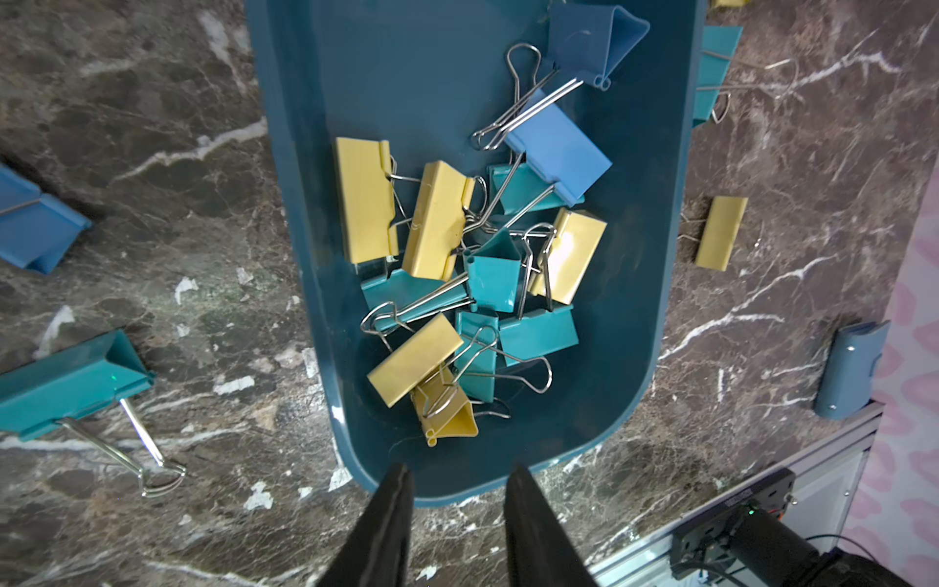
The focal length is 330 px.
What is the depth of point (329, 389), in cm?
11.8
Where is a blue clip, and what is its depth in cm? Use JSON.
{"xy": [592, 33], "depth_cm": 14.4}
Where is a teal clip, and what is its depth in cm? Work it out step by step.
Position in the image: (536, 335)
Opposite edges: (533, 311), (543, 355)
Apparent size = sqrt((543 - 533)^2 + (355 - 311)^2) = 45 px
Actual size: about 2.7 cm
Depth = focal length * actual size / apparent size = 330 * 2.7 / 45 = 19.8 cm
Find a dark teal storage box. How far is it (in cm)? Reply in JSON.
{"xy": [373, 70], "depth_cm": 15.1}
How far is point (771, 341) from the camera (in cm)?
33.4
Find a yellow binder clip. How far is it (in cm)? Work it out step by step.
Position in the image: (582, 229)
Opposite edges: (549, 247), (588, 265)
Apparent size = sqrt((588 - 549)^2 + (265 - 247)^2) = 43 px
Actual size: about 2.5 cm
Depth = focal length * actual size / apparent size = 330 * 2.5 / 43 = 19.2 cm
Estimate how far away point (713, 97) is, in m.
0.199
